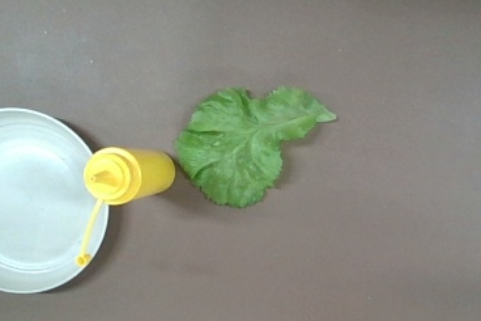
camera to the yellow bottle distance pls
41.0 centimetres
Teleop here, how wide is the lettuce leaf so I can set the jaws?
14.2 centimetres
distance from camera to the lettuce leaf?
53.6 centimetres
